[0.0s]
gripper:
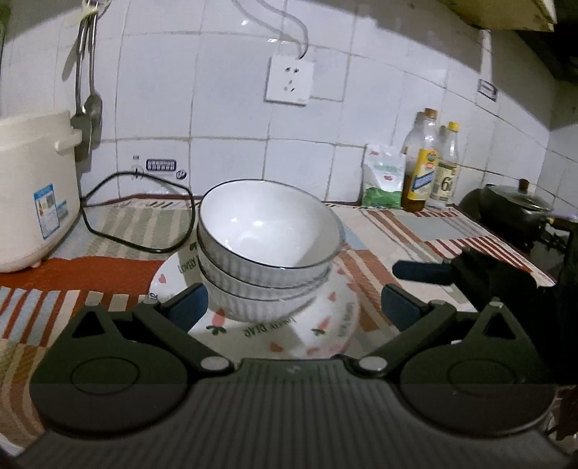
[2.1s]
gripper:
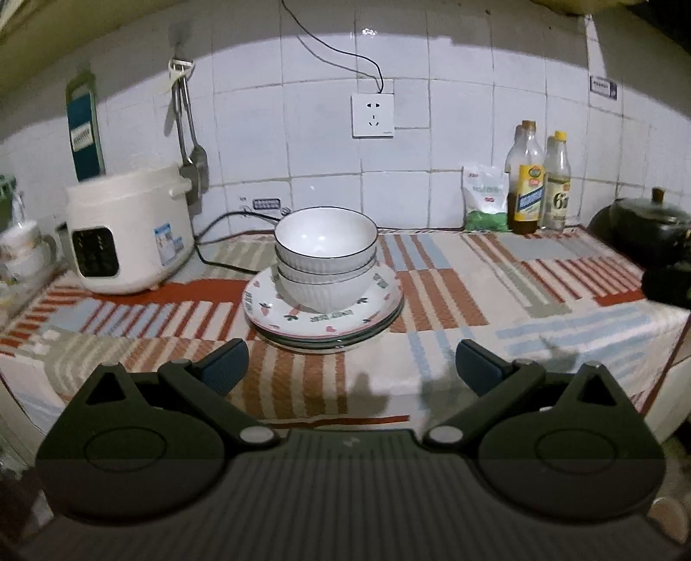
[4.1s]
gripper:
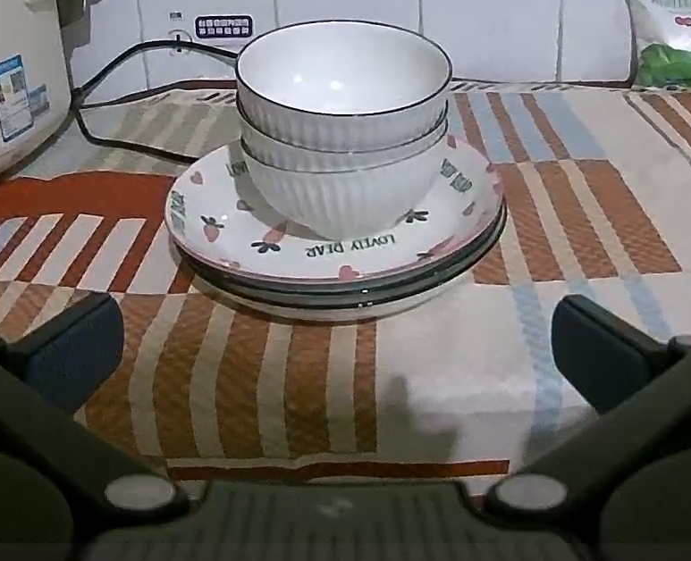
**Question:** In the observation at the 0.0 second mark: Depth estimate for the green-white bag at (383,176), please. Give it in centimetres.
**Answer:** 59.9 cm

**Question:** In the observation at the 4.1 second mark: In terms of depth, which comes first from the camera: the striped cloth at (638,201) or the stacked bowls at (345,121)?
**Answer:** The stacked bowls

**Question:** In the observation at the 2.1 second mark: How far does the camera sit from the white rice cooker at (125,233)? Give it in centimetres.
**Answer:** 42.5 cm

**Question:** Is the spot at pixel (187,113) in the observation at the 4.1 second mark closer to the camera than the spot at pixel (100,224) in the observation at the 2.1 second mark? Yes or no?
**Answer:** No

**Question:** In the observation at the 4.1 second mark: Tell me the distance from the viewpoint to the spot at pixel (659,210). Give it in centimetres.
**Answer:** 43.5 cm

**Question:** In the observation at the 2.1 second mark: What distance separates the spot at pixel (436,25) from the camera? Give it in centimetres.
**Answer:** 52.3 cm

